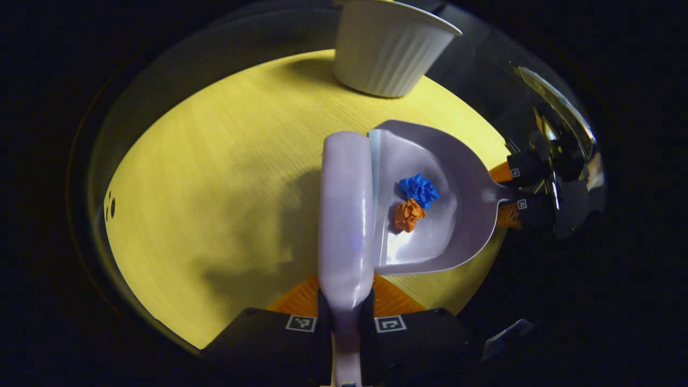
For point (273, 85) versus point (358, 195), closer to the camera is point (358, 195).
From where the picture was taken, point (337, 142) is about 128 millimetres away.
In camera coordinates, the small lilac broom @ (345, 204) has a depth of 114 millimetres.
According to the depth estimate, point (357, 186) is 119 millimetres from the camera.
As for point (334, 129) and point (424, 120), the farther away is point (424, 120).
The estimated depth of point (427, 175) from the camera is 212 millimetres.
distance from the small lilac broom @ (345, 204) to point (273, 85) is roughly 299 millimetres
